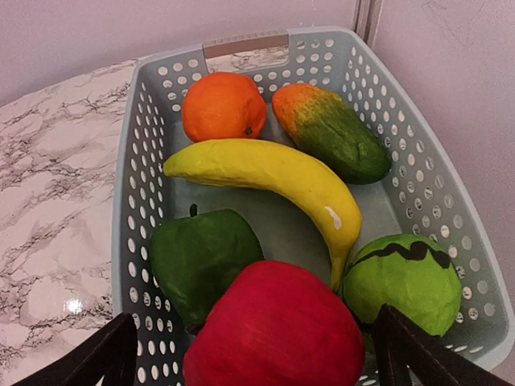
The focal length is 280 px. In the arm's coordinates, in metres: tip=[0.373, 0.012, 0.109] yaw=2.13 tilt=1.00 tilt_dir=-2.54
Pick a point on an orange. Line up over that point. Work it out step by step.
Orange: pixel (224, 106)
Where the gripper would land: (253, 331)
Gap right in the picture ≈ -0.023 m
Gap up in the picture ≈ 0.158 m
Picture right, in the arm's axes = (cos(yaw), sin(yaw)) = (cos(2.13), sin(2.13)) = (-0.531, 0.848)
Picture up, in the arm's axes = (-sin(yaw), cos(yaw)) = (-0.848, -0.531)
Move = gap right * picture right + gap up * picture up = -0.023 * (-0.531, 0.848) + 0.158 * (-0.848, -0.531) = (-0.122, -0.103) m
Target = tip + move = (0.373, 0.012) + (-0.122, -0.103) = (0.251, -0.091) m
Length of the move = sqrt((-0.122)^2 + (-0.103)^2) = 0.160 m
Lined up before the move (within 0.02 m)? 0.160 >= 0.02, so no
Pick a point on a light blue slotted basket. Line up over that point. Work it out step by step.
Light blue slotted basket: pixel (422, 199)
Where the gripper would land: (253, 331)
Gap right in the picture ≈ 0.121 m
Gap up in the picture ≈ 0.080 m
Picture right, in the arm's axes = (cos(yaw), sin(yaw)) = (cos(2.13), sin(2.13)) = (-0.531, 0.848)
Picture up, in the arm's axes = (-sin(yaw), cos(yaw)) = (-0.848, -0.531)
Move = gap right * picture right + gap up * picture up = 0.121 * (-0.531, 0.848) + 0.080 * (-0.848, -0.531) = (-0.132, 0.060) m
Target = tip + move = (0.373, 0.012) + (-0.132, 0.060) = (0.241, 0.072) m
Length of the move = sqrt((-0.132)^2 + 0.060^2) = 0.145 m
Lined up before the move (within 0.02 m)? 0.145 >= 0.02, so no
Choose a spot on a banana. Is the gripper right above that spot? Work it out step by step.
Banana: pixel (256, 164)
Where the gripper would land: (253, 331)
Gap right in the picture ≈ 0.001 m
Gap up in the picture ≈ 0.101 m
Picture right, in the arm's axes = (cos(yaw), sin(yaw)) = (cos(2.13), sin(2.13)) = (-0.531, 0.848)
Picture up, in the arm's axes = (-sin(yaw), cos(yaw)) = (-0.848, -0.531)
Move = gap right * picture right + gap up * picture up = 0.001 * (-0.531, 0.848) + 0.101 * (-0.848, -0.531) = (-0.086, -0.053) m
Target = tip + move = (0.373, 0.012) + (-0.086, -0.053) = (0.287, -0.041) m
Length of the move = sqrt((-0.086)^2 + (-0.053)^2) = 0.101 m
Lined up (within 0.02 m)? 0.101 >= 0.02, so no
